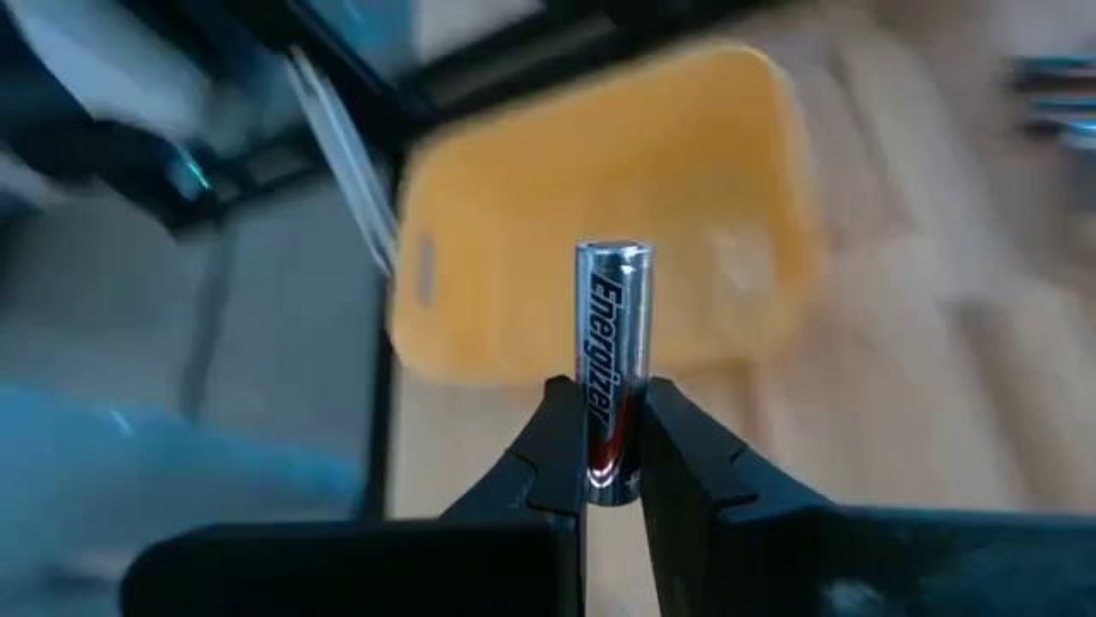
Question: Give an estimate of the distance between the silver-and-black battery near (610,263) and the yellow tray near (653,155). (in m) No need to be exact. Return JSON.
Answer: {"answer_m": 0.24}

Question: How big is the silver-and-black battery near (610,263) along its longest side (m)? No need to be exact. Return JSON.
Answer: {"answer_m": 0.05}

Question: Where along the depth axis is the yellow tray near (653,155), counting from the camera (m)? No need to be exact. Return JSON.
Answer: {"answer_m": 0.31}

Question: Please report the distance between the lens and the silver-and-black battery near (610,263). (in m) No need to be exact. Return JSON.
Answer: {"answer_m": 0.09}

